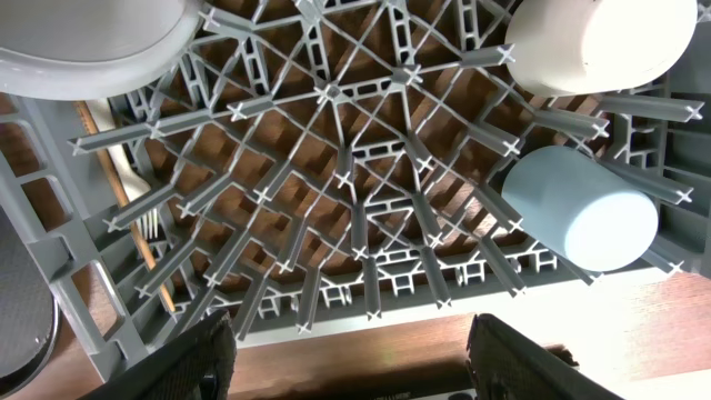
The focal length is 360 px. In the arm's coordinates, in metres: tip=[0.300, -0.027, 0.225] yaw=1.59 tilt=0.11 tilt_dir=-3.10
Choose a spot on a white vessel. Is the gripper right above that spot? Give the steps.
White vessel: pixel (594, 46)
Where the gripper would land: (354, 164)
Offset right in the image ≈ 0.128 m
Offset up in the image ≈ 0.081 m
Image right, in the arm's axes = (cos(yaw), sin(yaw)) = (cos(1.59), sin(1.59)) = (-0.019, 1.000)
Image up, in the arm's axes = (-sin(yaw), cos(yaw)) = (-1.000, -0.019)
Move = offset right × image right + offset up × image up = 0.128 × (-0.019, 1.000) + 0.081 × (-1.000, -0.019) = (-0.083, 0.126) m
Goal = tip + move = (0.300, -0.027) + (-0.083, 0.126) = (0.217, 0.099) m
Length of the move = √((-0.083)² + 0.126²) = 0.151 m
Lined up (within 0.02 m)? 0.151 ≥ 0.02, so no
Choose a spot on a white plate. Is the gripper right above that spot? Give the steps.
White plate: pixel (90, 46)
Where the gripper would land: (354, 164)
Offset right in the image ≈ -0.137 m
Offset up in the image ≈ 0.080 m
Image right, in the arm's axes = (cos(yaw), sin(yaw)) = (cos(1.59), sin(1.59)) = (-0.019, 1.000)
Image up, in the arm's axes = (-sin(yaw), cos(yaw)) = (-1.000, -0.019)
Move = offset right × image right + offset up × image up = -0.137 × (-0.019, 1.000) + 0.080 × (-1.000, -0.019) = (-0.077, -0.139) m
Goal = tip + move = (0.300, -0.027) + (-0.077, -0.139) = (0.223, -0.166) m
Length of the move = √((-0.077)² + (-0.139)²) = 0.159 m
Lined up (within 0.02 m)? 0.159 ≥ 0.02, so no
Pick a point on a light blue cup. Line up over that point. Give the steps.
Light blue cup: pixel (583, 206)
Where the gripper would land: (354, 164)
Offset right in the image ≈ 0.144 m
Offset up in the image ≈ -0.012 m
Image right, in the arm's axes = (cos(yaw), sin(yaw)) = (cos(1.59), sin(1.59)) = (-0.019, 1.000)
Image up, in the arm's axes = (-sin(yaw), cos(yaw)) = (-1.000, -0.019)
Move = offset right × image right + offset up × image up = 0.144 × (-0.019, 1.000) + (-0.012) × (-1.000, -0.019) = (0.009, 0.144) m
Goal = tip + move = (0.300, -0.027) + (0.009, 0.144) = (0.309, 0.117) m
Length of the move = √(0.009² + 0.144²) = 0.144 m
Lined up already (within 0.02 m)? 0.144 ≥ 0.02, so no
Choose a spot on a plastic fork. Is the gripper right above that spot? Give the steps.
Plastic fork: pixel (133, 187)
Where the gripper would land: (354, 164)
Offset right in the image ≈ -0.194 m
Offset up in the image ≈ -0.026 m
Image right, in the arm's axes = (cos(yaw), sin(yaw)) = (cos(1.59), sin(1.59)) = (-0.019, 1.000)
Image up, in the arm's axes = (-sin(yaw), cos(yaw)) = (-1.000, -0.019)
Move = offset right × image right + offset up × image up = -0.194 × (-0.019, 1.000) + (-0.026) × (-1.000, -0.019) = (0.030, -0.194) m
Goal = tip + move = (0.300, -0.027) + (0.030, -0.194) = (0.330, -0.221) m
Length of the move = √(0.030² + (-0.194)²) = 0.196 m
Lined up (within 0.02 m)? 0.196 ≥ 0.02, so no
